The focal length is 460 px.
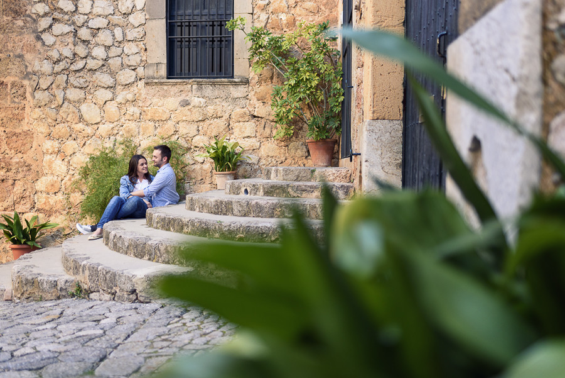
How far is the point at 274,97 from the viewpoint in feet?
21.4

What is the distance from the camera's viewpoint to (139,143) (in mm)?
7000

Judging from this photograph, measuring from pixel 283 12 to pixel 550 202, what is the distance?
6912mm

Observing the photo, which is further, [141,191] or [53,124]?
[53,124]

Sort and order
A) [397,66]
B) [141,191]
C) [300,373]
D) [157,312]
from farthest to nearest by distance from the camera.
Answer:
[141,191] → [397,66] → [157,312] → [300,373]

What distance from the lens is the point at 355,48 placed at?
446 cm

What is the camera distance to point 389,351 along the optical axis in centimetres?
27

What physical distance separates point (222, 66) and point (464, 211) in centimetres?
643

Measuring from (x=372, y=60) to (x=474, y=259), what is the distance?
3439 mm

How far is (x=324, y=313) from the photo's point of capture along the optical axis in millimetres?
254

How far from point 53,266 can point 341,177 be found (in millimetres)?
2973

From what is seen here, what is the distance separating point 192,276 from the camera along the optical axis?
0.29 metres

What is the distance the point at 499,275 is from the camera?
357mm

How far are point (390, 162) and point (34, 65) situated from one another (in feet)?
19.2

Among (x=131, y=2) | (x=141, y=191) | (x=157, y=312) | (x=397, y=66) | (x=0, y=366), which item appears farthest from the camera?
(x=131, y=2)

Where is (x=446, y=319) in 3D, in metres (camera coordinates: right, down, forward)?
(0.09, 0.07, 0.25)

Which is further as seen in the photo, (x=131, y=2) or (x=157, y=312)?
(x=131, y=2)

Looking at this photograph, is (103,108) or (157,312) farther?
(103,108)

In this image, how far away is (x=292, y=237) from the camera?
0.88 ft

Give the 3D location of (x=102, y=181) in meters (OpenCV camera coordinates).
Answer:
(-2.59, -0.11, 6.64)

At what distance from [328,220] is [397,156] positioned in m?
3.38

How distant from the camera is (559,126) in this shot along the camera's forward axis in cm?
78

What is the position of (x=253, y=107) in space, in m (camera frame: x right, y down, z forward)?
(-0.42, -1.20, 6.84)
